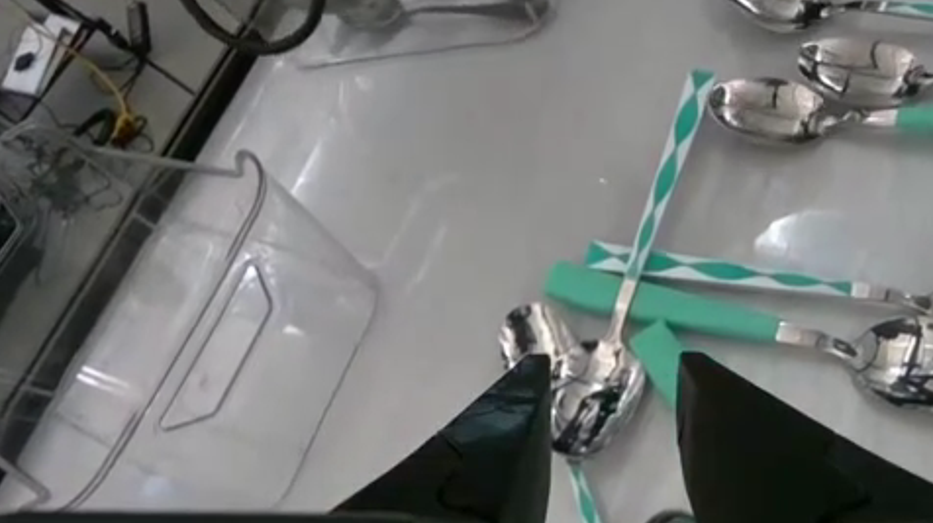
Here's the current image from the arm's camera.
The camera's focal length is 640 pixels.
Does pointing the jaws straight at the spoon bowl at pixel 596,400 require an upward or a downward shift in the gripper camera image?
down

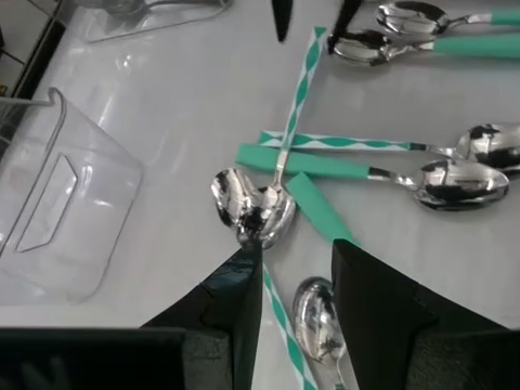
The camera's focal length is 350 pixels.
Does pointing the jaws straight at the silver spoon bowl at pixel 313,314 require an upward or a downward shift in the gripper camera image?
down

